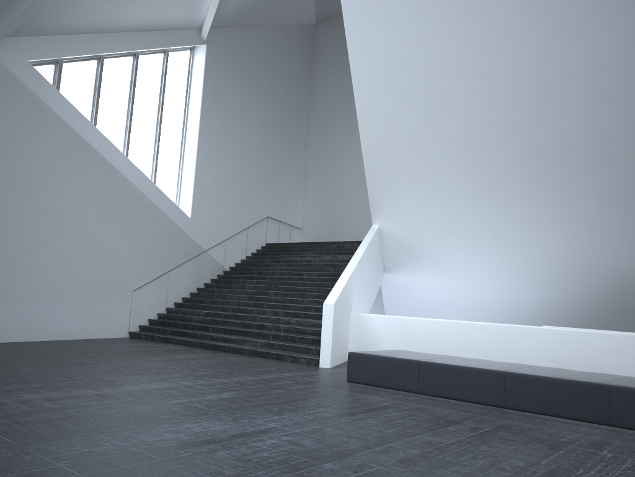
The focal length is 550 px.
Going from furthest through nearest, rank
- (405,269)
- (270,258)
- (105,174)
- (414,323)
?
(270,258)
(405,269)
(105,174)
(414,323)

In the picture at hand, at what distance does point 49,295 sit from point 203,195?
263 inches

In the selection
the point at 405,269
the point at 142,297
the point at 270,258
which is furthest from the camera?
the point at 270,258

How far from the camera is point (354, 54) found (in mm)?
12496

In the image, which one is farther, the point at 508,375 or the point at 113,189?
the point at 113,189

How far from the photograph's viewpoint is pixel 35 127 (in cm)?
1226

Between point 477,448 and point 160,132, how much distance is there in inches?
575

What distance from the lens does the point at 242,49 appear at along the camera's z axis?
20.4 meters

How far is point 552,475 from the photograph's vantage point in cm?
437

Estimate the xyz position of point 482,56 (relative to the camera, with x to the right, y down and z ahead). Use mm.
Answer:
(3157, -3490, 10545)

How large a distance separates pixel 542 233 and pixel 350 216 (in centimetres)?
1180

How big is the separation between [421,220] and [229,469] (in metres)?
12.0

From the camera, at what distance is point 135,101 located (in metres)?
16.1

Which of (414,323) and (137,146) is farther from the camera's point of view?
(137,146)

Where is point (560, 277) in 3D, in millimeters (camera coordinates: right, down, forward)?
(5941, 964, 13457)

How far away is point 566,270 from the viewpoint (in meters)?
13.2

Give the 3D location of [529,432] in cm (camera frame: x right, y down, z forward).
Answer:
(229, 210, 595)

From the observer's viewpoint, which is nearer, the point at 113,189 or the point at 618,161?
the point at 618,161

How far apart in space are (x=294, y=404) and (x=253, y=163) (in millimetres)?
15618

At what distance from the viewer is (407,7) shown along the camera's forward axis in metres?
10.8

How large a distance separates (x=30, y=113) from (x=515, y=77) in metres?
10.2

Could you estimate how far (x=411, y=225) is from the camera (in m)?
15.7

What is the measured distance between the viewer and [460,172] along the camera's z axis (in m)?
13.0
